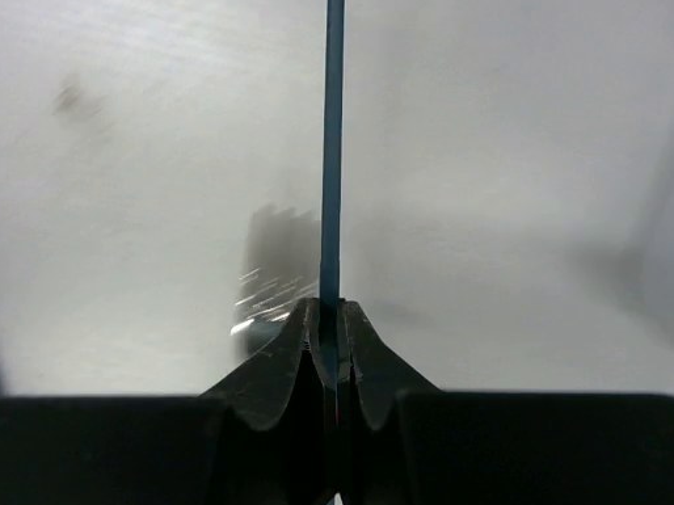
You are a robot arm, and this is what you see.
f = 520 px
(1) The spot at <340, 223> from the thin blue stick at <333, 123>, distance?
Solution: 3.3cm
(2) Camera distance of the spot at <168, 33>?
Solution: 15.8cm
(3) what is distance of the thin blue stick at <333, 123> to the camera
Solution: 16.7cm
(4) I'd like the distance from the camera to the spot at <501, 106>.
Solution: 17.1cm
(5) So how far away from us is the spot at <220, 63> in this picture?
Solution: 16.1cm
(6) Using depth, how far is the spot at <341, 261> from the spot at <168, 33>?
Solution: 9.2cm
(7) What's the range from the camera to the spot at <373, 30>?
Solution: 16.3cm
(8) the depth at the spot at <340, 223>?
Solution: 17.4cm
